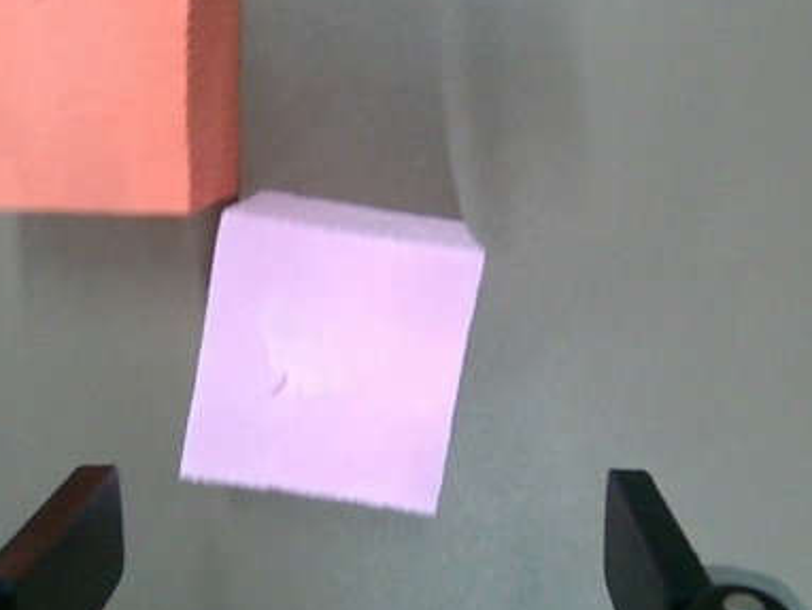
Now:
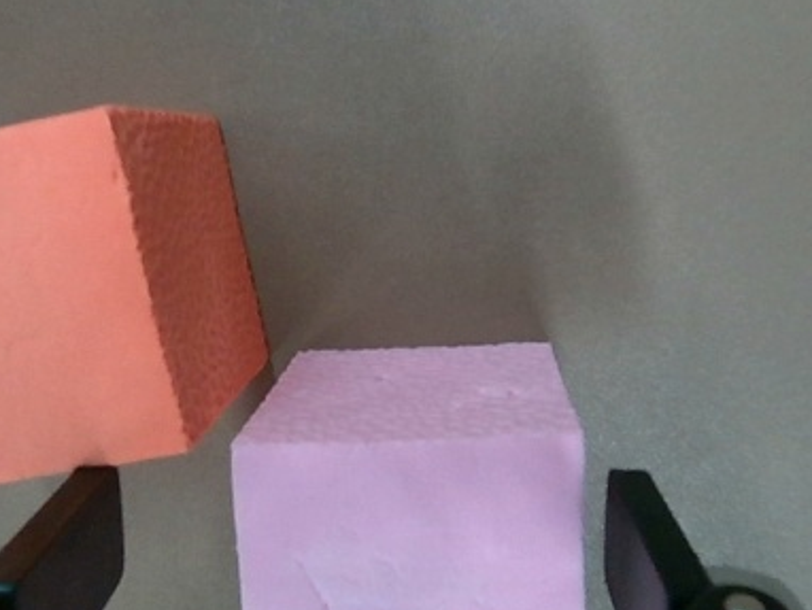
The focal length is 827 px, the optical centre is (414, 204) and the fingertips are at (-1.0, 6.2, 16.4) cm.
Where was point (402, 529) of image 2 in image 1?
[336, 301]
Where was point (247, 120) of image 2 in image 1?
out of view
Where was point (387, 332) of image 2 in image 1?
[337, 189]
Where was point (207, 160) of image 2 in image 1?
[229, 15]
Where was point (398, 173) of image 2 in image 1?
[375, 64]
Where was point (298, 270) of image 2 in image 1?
[276, 125]
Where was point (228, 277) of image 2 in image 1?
[227, 110]
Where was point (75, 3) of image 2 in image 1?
out of view
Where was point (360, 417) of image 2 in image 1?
[320, 218]
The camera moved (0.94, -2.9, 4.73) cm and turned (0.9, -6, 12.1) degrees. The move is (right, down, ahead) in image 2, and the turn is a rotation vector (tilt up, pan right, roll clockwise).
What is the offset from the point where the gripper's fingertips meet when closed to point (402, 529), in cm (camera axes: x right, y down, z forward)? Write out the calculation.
In image 1: (336, 301)
Lens distortion: small
Corrected for the turn = (336, 301) rotated by (-0.9, 6, -12.1) degrees = (446, 319)
Parallax in y = 319 - 529 = -210 px
Pixels from centre = 319 - 204 = 115 px
Depth = (focal length * move down - pixels from centre * move ahead) / parallax = (827 * (-2.9) - 115 * 4.73) / (-210) = (-2398.3 - 543.95) / (-210) = -2942.25 / (-210) = 14.0 cm
Right of the camera = (x - centre x) * depth / focal length = (402 - 414) * 14.0 / 827 = -0.2 cm
Down from the camera = (y - centre y) * depth / focal length = (529 - 204) * 14.0 / 827 = 5.5 cm
From the fingertips = (right, down, depth) - fingertips = (-0.2, 5.5, 14.0) - (-1.0, 6.2, 16.4) = (0.8, -0.7, -2.4) cm
Between the fingers? yes
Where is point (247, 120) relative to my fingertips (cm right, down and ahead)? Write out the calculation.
In image 1: out of view, so can't triangulate
Estimated depth: about 19.3 cm
Right of the camera = (x - centre x) * depth / focal length = (247 - 414) * 19.3 / 827 = -3.9 cm
Down from the camera = (y - centre y) * depth / focal length = (120 - 204) * 19.3 / 827 = -2.0 cm
From the fingertips = (right, down, depth) - fingertips = (-3.9, -2.0, 19.3) - (-1.0, 6.2, 16.4) = (-2.9, -8.2, 2.9) cm
Between the fingers? no
